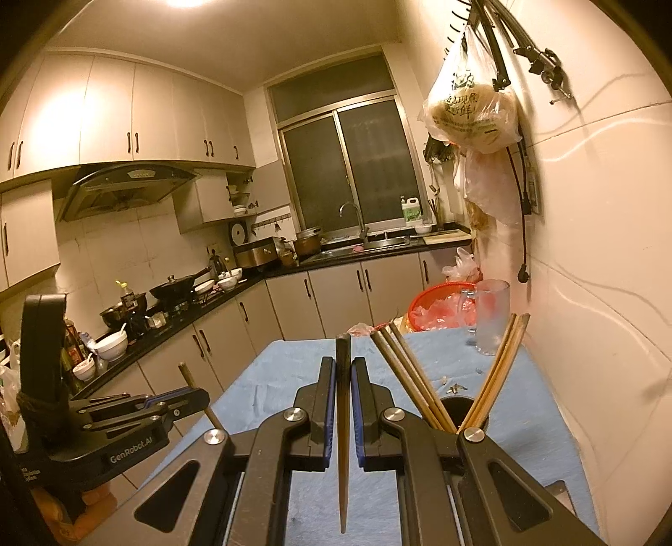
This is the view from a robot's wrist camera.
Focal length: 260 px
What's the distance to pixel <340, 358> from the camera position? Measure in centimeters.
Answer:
I'd say 11.8 cm.
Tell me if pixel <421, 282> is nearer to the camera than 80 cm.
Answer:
nope
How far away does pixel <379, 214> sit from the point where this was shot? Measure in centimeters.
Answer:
212.0 cm or so.
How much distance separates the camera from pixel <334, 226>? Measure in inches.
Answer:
88.8 in, roughly.
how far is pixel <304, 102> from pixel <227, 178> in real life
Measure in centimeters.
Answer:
I'd say 102.2 cm.
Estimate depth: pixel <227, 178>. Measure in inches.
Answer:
I'd estimate 72.3 in.
